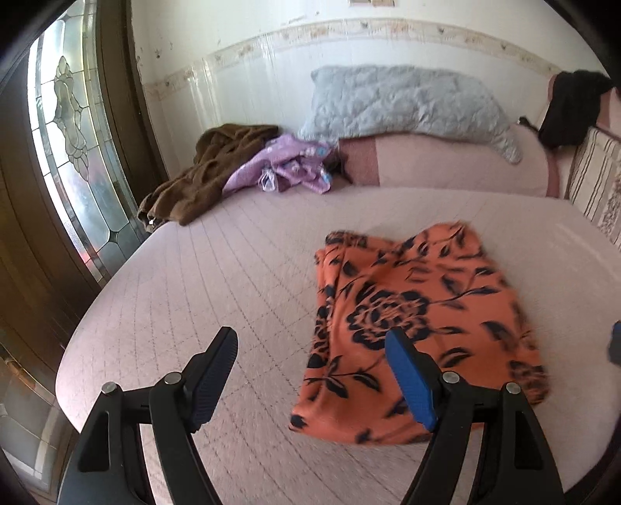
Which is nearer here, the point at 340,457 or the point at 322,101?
the point at 340,457

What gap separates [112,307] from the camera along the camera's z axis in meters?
0.339

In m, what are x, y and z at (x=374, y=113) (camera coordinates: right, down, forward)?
(0.157, -0.371, 0.477)

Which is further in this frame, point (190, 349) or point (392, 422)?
point (190, 349)

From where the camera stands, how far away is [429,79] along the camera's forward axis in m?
0.479

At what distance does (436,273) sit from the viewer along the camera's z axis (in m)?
0.238

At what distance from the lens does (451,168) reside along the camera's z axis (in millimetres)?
533

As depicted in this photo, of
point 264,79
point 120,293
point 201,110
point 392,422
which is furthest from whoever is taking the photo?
point 201,110

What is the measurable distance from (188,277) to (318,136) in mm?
448

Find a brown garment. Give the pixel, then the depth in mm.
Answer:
[210,171], 608 mm

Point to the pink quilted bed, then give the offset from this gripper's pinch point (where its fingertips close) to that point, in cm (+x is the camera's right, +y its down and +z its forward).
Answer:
(241, 279), offset (-10.2, -1.5, 21.9)

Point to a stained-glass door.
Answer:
(74, 147)

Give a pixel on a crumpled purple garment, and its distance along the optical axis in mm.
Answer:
(287,167), 545 mm

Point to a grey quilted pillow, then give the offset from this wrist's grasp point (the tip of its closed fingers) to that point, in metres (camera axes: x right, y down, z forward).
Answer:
(404,105), offset (0.231, -0.428, 0.318)

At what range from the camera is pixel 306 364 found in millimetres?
228

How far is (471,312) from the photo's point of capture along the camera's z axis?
0.176 m

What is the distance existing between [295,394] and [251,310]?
0.130 meters

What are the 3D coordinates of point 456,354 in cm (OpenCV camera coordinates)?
(11.3, 6.7, 14.9)

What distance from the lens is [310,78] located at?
0.691m

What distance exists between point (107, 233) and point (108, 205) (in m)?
0.113

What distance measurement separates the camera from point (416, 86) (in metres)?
0.464

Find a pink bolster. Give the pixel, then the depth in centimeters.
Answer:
(446, 163), 52.9 centimeters

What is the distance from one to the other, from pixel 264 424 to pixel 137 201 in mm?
1035
